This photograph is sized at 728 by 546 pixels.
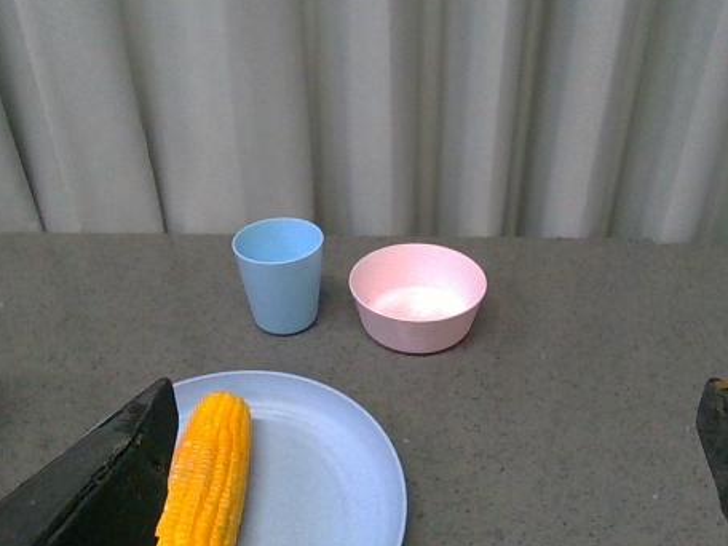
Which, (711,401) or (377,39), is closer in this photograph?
(711,401)

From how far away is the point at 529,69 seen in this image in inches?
25.12

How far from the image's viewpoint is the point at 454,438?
18.03 inches

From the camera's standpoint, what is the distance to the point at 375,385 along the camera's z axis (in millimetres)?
507

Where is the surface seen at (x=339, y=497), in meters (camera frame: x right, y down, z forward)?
(-0.016, 0.143, 0.411)

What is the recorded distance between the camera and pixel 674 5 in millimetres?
601

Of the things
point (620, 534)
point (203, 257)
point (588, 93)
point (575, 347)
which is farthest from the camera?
point (203, 257)

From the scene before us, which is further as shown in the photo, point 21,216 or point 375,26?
point 21,216

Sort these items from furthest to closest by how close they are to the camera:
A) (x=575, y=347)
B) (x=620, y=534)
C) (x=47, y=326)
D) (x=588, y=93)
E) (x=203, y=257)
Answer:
(x=203, y=257) → (x=588, y=93) → (x=47, y=326) → (x=575, y=347) → (x=620, y=534)

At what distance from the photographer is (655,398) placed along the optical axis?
1.603 ft

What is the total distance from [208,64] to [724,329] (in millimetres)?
536

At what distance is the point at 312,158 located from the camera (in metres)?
0.685

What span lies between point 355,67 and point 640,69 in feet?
0.958

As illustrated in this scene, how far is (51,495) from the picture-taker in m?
0.073

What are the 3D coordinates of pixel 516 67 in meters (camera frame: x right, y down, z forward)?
(0.151, -0.203, 0.620)

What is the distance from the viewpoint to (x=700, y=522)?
39.5cm

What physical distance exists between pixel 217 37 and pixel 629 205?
47.8 cm

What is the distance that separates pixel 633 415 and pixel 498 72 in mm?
343

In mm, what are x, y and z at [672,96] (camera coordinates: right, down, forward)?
(318, -182, 641)

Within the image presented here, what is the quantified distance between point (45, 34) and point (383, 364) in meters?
0.434

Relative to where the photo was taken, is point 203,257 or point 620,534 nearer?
point 620,534

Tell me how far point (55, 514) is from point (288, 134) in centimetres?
60.4

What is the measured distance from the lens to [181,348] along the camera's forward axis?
1.807ft
